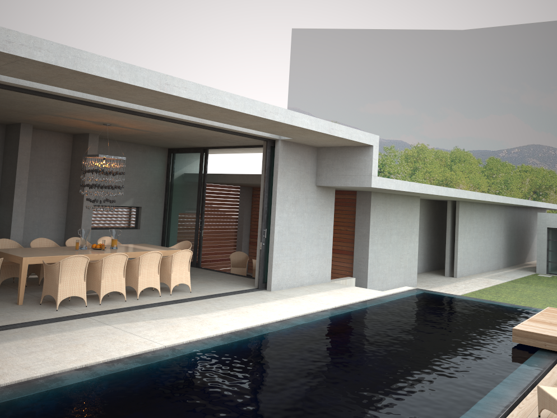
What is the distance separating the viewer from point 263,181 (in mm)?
10962

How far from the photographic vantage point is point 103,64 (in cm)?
573

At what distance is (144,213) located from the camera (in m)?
13.8

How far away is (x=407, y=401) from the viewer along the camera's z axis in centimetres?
518

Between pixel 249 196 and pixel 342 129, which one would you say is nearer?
pixel 342 129

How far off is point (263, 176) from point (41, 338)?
572 centimetres

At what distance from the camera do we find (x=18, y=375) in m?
5.21

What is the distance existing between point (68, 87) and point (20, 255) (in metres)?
3.39

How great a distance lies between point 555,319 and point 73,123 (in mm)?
9620

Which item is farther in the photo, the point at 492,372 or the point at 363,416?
the point at 492,372

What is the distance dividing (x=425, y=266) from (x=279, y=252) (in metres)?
11.6

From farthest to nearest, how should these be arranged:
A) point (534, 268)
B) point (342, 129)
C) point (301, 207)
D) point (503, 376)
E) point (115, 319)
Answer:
point (534, 268) → point (301, 207) → point (342, 129) → point (115, 319) → point (503, 376)

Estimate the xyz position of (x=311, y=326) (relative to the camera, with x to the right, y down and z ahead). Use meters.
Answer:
(0.52, 1.84, 7.99)

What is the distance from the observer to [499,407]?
518 cm

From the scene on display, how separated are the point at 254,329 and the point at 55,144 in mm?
7293

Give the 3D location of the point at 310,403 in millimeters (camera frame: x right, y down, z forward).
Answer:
(307, 1880, 4980)

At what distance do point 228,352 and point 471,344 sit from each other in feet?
11.9

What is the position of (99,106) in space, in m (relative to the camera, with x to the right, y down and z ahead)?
(-2.77, -1.59, 7.55)

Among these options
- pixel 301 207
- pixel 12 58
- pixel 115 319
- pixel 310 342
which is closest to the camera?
pixel 12 58

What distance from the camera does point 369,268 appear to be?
14022mm

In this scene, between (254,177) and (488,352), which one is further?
(254,177)

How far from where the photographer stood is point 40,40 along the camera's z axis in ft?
16.9

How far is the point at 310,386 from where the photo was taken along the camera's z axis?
541 centimetres
